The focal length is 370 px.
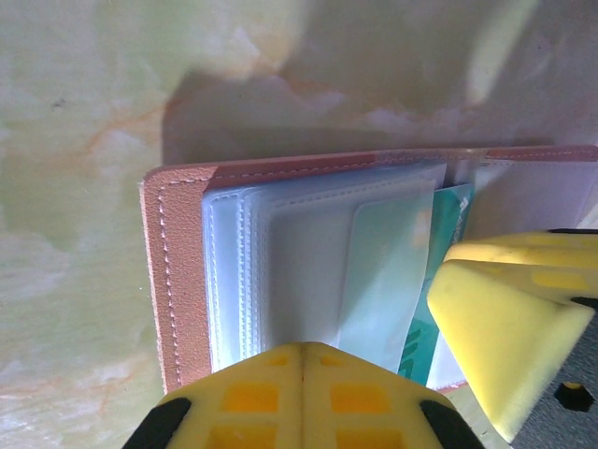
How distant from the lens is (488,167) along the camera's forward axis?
12.0 cm

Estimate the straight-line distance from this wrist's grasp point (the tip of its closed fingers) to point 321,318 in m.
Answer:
0.007

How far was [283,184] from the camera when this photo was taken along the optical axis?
0.084 metres

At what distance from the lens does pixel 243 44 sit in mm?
77

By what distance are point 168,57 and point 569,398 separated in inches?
4.11

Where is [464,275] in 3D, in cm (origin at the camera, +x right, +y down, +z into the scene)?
(4.3, 1.3, 9.4)

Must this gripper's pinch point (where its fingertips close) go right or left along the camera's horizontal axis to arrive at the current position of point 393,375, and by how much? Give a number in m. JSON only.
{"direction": "right", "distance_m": 0.018}

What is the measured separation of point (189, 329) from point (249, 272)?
0.90 inches

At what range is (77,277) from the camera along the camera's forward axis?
7.9 cm

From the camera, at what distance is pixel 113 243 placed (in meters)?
0.080

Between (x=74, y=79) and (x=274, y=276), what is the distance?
0.055 m

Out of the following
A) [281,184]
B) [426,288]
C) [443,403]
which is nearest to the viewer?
[443,403]

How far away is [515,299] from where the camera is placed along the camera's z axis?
80mm

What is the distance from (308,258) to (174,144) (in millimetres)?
40

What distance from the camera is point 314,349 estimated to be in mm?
85

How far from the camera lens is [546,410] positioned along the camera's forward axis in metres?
0.075

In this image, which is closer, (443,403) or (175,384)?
(443,403)

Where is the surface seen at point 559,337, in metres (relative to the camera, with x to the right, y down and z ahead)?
(0.051, 0.022, 0.071)

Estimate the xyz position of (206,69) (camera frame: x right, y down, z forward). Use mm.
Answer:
(-19, -32, 75)

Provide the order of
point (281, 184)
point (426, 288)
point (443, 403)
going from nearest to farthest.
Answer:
point (443, 403), point (281, 184), point (426, 288)

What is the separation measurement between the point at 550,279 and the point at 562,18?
0.287ft

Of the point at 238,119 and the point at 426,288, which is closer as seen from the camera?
the point at 238,119

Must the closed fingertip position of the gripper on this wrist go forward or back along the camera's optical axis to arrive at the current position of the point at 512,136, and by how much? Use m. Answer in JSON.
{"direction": "forward", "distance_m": 0.031}

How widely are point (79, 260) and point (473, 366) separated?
94mm

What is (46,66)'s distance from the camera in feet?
0.209

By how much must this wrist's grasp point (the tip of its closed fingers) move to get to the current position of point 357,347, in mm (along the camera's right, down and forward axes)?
(16, 6, 13)
